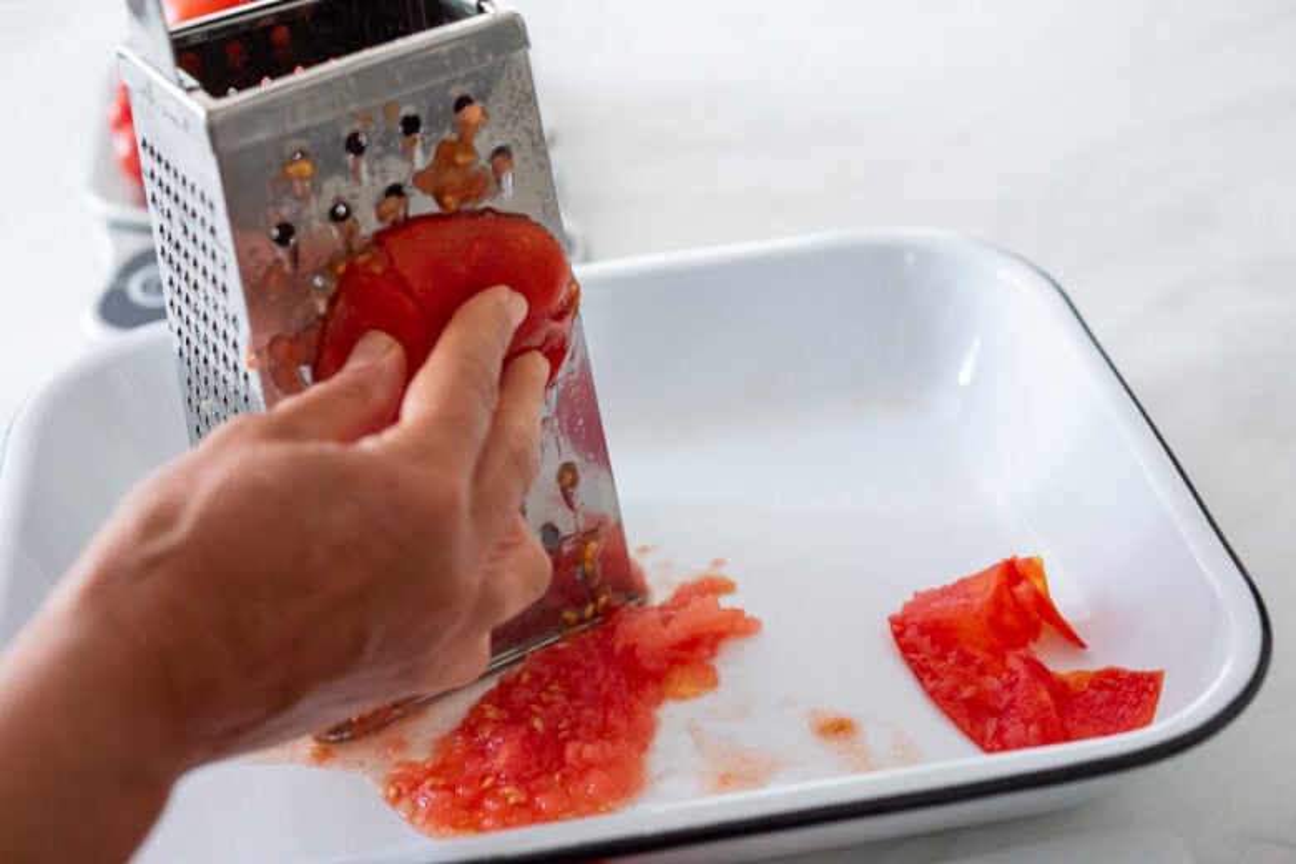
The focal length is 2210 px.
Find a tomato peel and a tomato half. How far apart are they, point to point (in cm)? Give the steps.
Tomato peel: at (1006, 665), depth ≈ 68.0 cm
Tomato half: at (447, 283), depth ≈ 62.8 cm
Offset in the image plane ≈ 20.2 cm
Depth offset = 68.0 − 62.8 = 5.2 cm
Distance = √(offset in the image plane² + depth offset²) = √(20.2² + 5.2²) = 20.9 cm
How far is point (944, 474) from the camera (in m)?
0.787
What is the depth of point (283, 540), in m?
0.505
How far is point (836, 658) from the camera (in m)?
0.702
